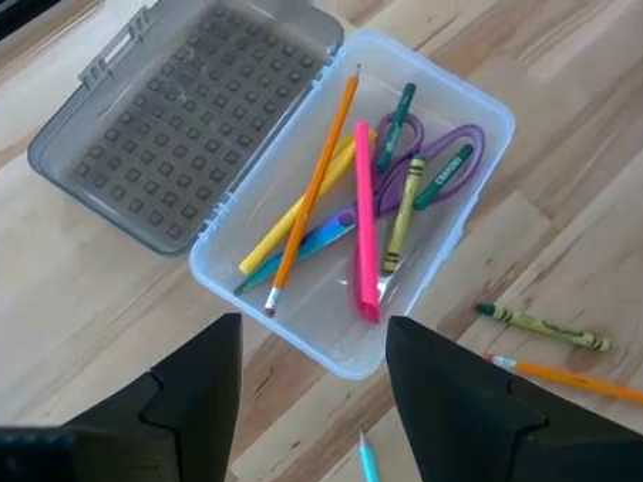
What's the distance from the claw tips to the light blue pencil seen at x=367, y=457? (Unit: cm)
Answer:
I estimate 20.9 cm.
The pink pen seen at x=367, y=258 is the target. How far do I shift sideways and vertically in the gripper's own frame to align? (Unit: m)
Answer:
The in-plane displacement from the gripper axis to the pink pen seen at x=367, y=258 amounts to 0.046 m right and 0.047 m down.
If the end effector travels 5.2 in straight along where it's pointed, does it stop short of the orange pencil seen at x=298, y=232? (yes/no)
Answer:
Yes.
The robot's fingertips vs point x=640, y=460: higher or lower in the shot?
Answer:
The robot's fingertips are higher in the shot.
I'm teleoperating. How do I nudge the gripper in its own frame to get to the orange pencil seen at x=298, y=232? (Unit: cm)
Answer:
The TCP reaches the orange pencil seen at x=298, y=232 after a tool-frame translation of 0.1 cm right, 3.4 cm down and 20.4 cm forward.
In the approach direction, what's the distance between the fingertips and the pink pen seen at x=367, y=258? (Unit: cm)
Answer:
Estimated 19.0 cm.
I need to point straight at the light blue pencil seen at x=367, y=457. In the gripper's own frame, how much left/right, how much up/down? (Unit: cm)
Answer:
The gripper should go 4.3 cm right and 15.8 cm down.
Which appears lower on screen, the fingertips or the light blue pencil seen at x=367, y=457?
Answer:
In the camera image, the light blue pencil seen at x=367, y=457 appears lower than the fingertips.
